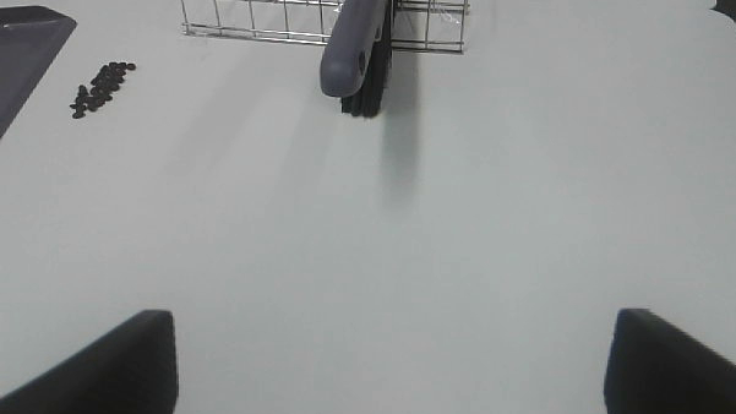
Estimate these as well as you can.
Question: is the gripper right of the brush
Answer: yes

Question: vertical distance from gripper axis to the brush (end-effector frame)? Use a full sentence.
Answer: From the hand camera's perspective, the brush is offset from the gripper centerline by 3.4 centimeters up.

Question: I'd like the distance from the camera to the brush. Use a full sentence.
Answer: The brush has a depth from the camera of 46.7 centimeters.

